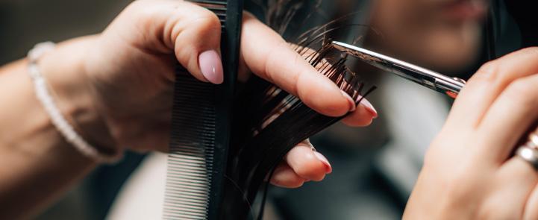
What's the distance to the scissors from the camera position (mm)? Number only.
338

